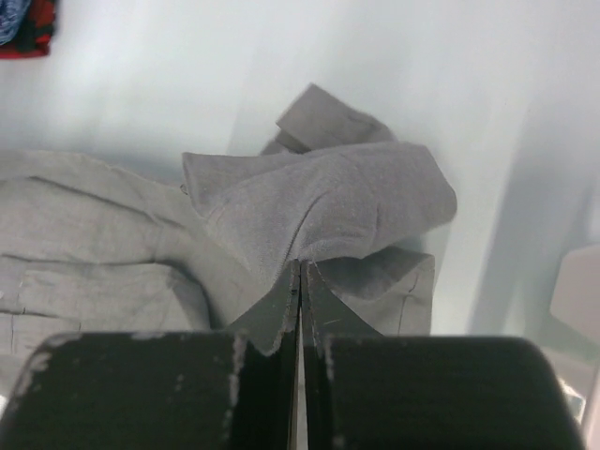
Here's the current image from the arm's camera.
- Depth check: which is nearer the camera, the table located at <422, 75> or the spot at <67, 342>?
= spot at <67, 342>
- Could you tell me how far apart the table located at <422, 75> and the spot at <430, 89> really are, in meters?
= 0.016
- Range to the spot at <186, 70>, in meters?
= 0.416
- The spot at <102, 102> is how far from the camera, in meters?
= 0.443
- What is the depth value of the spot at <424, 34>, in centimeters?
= 35.0
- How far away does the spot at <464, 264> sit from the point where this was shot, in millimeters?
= 316
